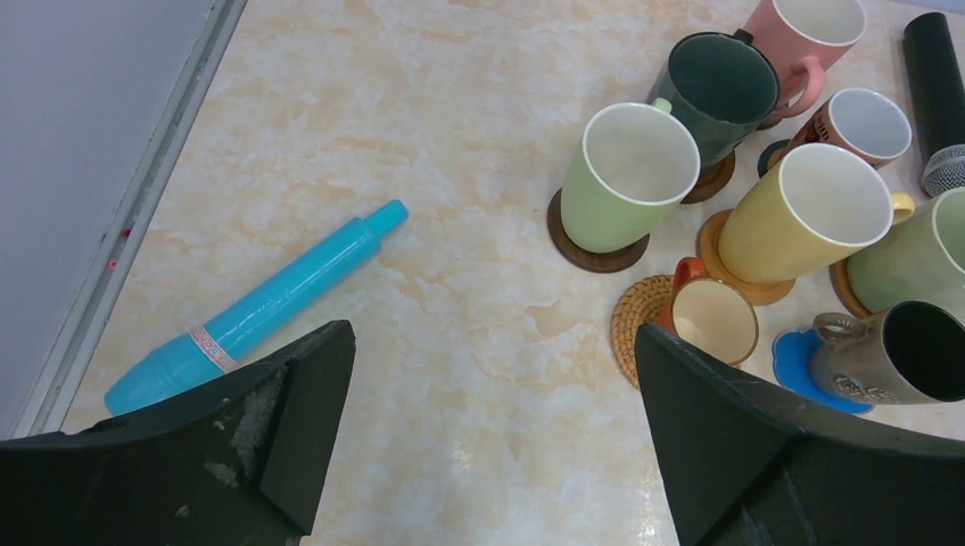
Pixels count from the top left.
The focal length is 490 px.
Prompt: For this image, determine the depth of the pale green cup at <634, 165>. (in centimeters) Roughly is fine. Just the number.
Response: 38

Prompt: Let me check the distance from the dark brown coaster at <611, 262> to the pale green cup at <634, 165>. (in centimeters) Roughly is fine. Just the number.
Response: 8

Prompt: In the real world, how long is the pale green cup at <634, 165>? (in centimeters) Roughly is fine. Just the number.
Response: 11

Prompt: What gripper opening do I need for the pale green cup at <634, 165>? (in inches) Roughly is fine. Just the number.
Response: 3

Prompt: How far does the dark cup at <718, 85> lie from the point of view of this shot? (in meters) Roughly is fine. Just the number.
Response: 0.41

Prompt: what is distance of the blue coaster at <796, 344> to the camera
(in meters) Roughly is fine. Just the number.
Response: 0.40

